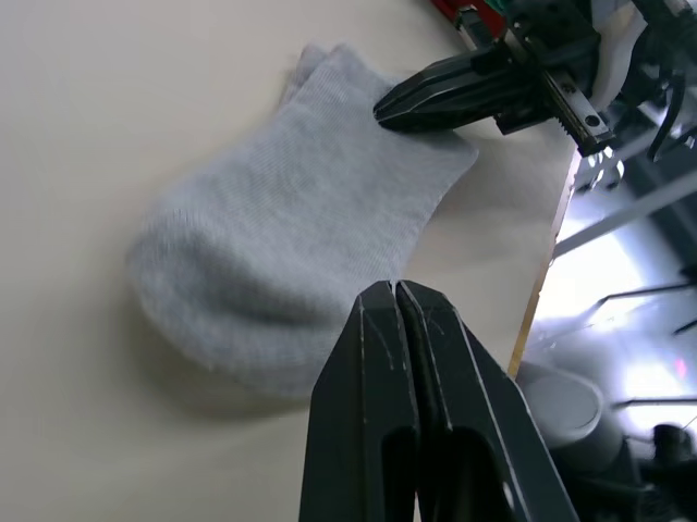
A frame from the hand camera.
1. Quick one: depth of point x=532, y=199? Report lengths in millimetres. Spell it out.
Two hundred sixty-two millimetres.
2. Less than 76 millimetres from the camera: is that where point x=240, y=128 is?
No.
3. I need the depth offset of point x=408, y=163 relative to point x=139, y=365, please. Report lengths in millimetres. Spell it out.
Ninety-four millimetres.
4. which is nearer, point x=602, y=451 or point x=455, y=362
Point x=455, y=362.
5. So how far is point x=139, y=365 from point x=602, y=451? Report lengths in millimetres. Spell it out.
Three hundred seventy-eight millimetres.
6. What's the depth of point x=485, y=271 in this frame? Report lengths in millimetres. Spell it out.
Two hundred eight millimetres.
